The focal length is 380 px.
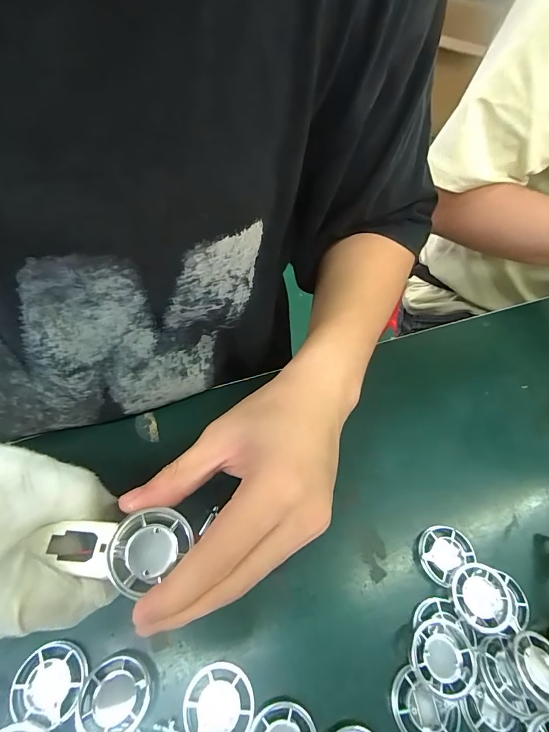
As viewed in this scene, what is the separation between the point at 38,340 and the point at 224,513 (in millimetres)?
142

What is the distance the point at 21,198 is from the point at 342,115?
0.179 m

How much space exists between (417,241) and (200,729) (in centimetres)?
37.0

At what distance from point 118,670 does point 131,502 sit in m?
0.119

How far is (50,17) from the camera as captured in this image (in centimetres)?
13.0

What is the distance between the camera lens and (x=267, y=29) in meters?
0.165

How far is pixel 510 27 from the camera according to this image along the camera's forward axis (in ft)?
1.148

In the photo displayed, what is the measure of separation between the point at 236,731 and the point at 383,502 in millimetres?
163

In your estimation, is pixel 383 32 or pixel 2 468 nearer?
pixel 2 468

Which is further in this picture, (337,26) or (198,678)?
(198,678)

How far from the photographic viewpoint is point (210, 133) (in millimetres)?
175

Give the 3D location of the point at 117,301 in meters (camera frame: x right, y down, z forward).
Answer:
(-0.097, -0.040, 0.233)

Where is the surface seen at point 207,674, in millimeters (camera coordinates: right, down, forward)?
(-39, 180, 221)

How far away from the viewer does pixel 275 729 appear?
210 mm

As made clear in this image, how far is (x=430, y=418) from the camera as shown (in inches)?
12.88

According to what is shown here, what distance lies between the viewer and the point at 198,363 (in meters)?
0.309

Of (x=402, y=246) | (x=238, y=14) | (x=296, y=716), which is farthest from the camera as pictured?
(x=402, y=246)

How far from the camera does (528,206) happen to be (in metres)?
0.426

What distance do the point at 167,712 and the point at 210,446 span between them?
159 mm

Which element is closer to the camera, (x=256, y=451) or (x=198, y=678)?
(x=256, y=451)

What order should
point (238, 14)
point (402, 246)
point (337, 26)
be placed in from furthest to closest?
point (402, 246), point (337, 26), point (238, 14)

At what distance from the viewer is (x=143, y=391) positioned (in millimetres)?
284

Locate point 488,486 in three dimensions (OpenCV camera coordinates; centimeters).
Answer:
(17.1, 9.6, 30.3)
